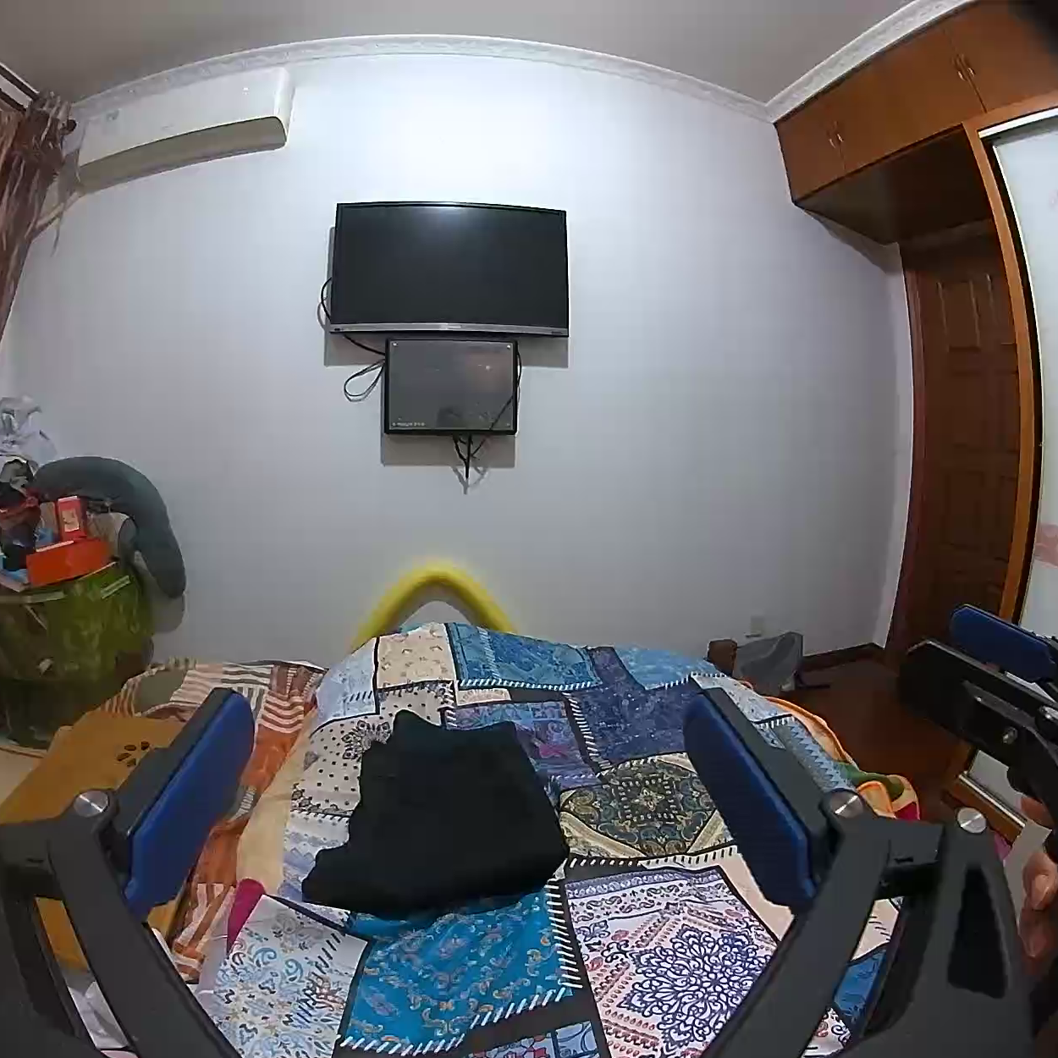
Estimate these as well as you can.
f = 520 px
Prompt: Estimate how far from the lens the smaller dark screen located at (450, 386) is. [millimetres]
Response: Approximately 1493 millimetres.

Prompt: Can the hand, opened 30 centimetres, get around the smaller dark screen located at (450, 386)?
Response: No.

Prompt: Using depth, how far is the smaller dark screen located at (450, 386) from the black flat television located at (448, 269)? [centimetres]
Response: Approximately 37.0 centimetres.

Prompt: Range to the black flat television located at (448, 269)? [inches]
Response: Approximately 55.7 inches.

